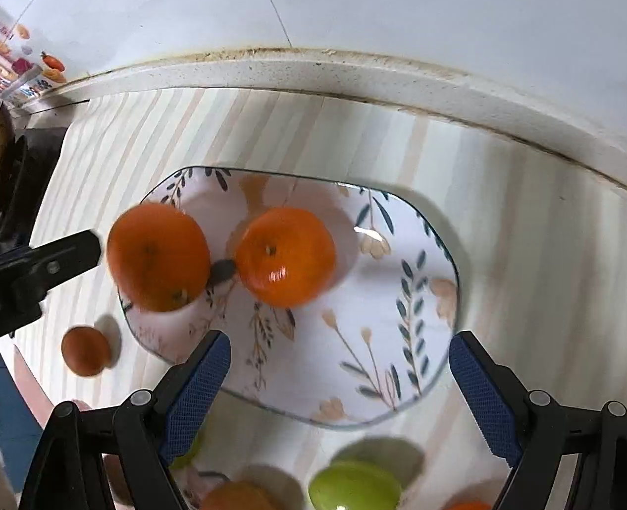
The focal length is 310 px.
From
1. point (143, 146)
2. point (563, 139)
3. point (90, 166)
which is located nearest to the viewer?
point (563, 139)

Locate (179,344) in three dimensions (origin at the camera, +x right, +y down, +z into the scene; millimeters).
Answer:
(-108, 71, 221)

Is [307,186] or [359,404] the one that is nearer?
[359,404]

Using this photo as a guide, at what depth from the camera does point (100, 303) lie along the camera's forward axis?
27.5cm

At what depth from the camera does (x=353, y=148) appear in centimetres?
23.1

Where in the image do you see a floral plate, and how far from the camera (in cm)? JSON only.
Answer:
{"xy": [391, 311], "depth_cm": 19.4}

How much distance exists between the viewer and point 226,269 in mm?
231

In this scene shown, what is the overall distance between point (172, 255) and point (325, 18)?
192 mm

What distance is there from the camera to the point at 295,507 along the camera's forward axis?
187 millimetres

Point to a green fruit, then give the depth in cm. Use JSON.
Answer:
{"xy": [354, 494], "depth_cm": 14.3}

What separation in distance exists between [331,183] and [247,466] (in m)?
0.23

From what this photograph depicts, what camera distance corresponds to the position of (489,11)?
112mm

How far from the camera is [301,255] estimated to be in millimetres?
169

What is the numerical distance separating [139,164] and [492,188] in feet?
1.14

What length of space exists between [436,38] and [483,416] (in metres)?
0.21

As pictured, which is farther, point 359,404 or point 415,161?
point 415,161

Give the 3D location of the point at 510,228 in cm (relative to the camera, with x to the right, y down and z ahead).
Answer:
(14.3, -1.9, 18.9)

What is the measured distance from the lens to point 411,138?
0.22m

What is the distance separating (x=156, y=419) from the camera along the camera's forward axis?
6.5 cm
